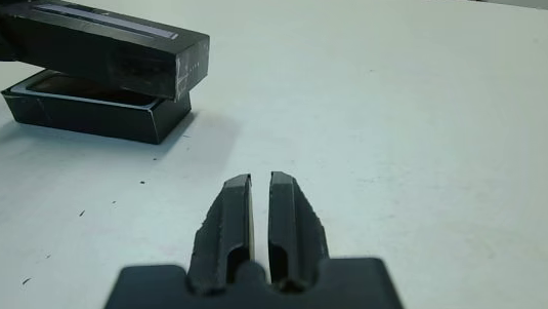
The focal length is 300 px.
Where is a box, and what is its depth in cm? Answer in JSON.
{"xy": [96, 110], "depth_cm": 18.2}
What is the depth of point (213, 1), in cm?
49.2
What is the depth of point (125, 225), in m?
0.138
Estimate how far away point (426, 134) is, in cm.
20.1
